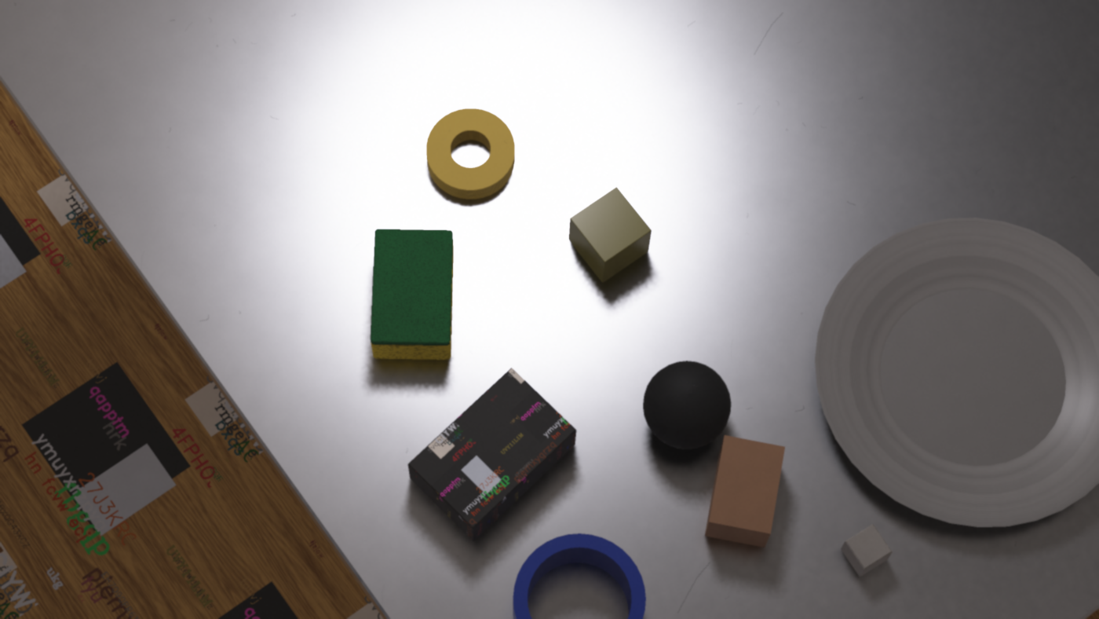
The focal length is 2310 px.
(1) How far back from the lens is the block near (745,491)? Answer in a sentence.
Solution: The depth of the block near (745,491) is 1.71 metres.
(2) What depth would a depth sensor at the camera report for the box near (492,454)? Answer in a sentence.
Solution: The distance between the lens and the box near (492,454) is 1.72 metres.
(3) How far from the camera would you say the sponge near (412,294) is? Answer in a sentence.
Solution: The depth of the sponge near (412,294) is 1.76 metres.
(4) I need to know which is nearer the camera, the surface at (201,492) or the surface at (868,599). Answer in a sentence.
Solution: In this photo, of the surface at (201,492) and the surface at (868,599), the one closer to the camera is the surface at (868,599).
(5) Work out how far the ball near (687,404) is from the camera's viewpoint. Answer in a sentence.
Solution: Looking through the camera, the ball near (687,404) is about 1.71 metres away.
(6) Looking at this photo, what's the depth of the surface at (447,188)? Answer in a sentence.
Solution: The estimated depth of the surface at (447,188) from the camera is 1.83 metres.
